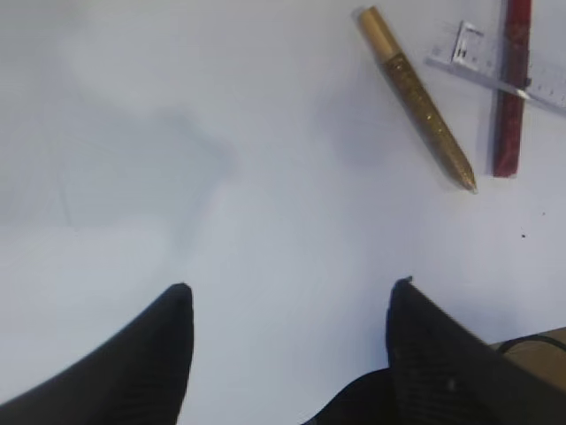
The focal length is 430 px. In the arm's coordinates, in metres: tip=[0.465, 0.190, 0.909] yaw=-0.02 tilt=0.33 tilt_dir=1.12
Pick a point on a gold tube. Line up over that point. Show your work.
Gold tube: at (403, 77)
Spot straight below the gripper: (254, 232)
Error right in the picture ≈ 0.088 m
Error up in the picture ≈ 0.095 m
Picture right, in the arm's axes = (cos(yaw), sin(yaw)) = (cos(-0.02), sin(-0.02)) = (1.000, -0.020)
Picture up, in the arm's axes = (-sin(yaw), cos(yaw)) = (0.020, 1.000)
Move = error right × picture right + error up × picture up = 0.088 × (1.000, -0.020) + 0.095 × (0.020, 1.000) = (0.090, 0.093) m
Target = tip + move = (0.465, 0.190) + (0.090, 0.093) = (0.555, 0.283) m
Length of the move = √(0.090² + 0.093²) = 0.129 m
Lined up before the move (within 0.02 m)? 0.129 ≥ 0.02, so no
